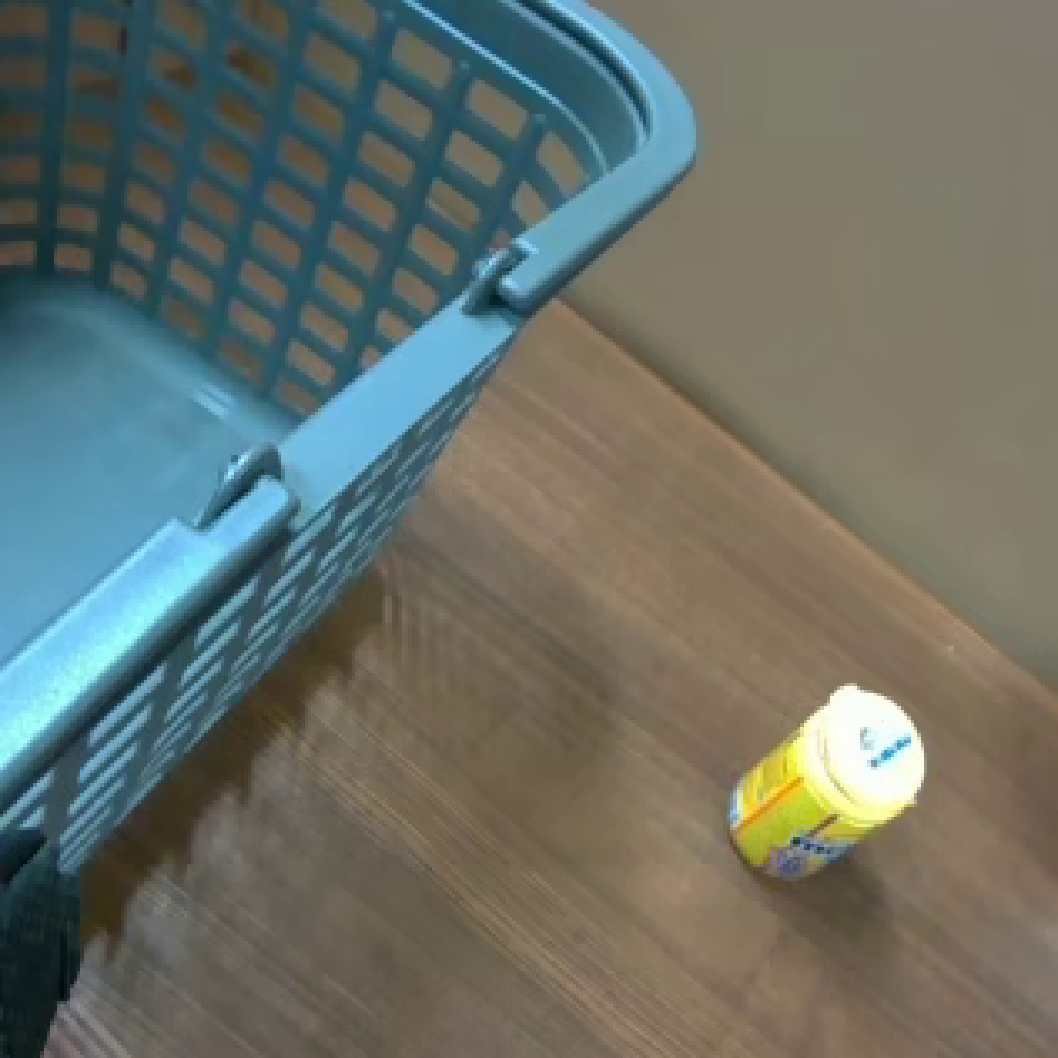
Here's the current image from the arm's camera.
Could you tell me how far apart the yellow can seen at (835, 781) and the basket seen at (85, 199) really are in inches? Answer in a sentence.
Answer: The distance is about 17 inches.
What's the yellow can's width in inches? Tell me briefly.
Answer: Around 2 inches across.
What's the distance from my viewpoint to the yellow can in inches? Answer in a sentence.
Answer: The depth is 19 inches.
